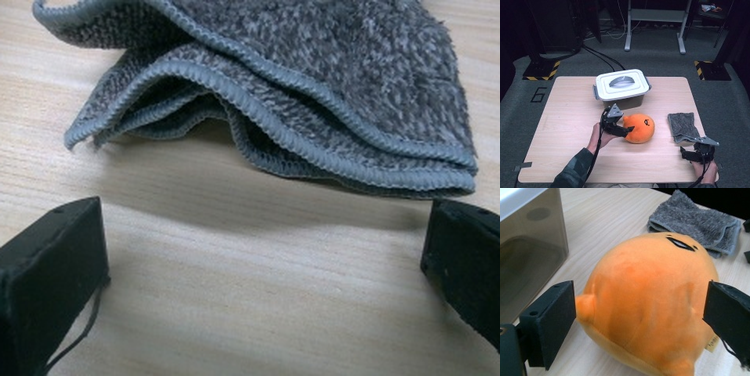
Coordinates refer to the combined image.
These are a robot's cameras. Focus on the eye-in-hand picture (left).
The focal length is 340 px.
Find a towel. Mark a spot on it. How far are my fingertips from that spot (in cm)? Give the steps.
Where the fingertips would meet: pixel (260, 214), depth ≈ 11.2 cm
Towel: pixel (278, 86), depth ≈ 8.9 cm
Forward = object depth − fingertip depth = 8.9 − 11.2 = -2.3 cm
Right of the fingertips ≈ 0.3 cm
Down from the fingertips ≈ -3.5 cm
Total distance = √(forward² + right² + down²) = √((-2.3)² + 0.3² + (-3.5)²) = 4.2 cm
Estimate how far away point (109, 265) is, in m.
0.10
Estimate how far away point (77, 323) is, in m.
0.09
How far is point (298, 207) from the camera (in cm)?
10.6
